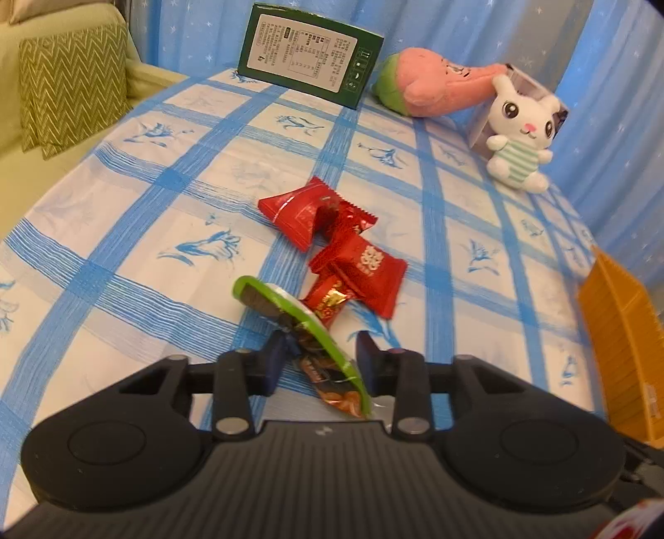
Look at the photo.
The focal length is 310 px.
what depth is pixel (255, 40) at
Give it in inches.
14.5

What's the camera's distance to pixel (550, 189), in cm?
55.7

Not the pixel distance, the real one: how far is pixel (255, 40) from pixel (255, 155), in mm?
250

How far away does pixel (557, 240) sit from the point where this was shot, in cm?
38.3

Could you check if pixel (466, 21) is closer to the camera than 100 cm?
yes

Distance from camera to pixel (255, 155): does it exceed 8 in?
yes

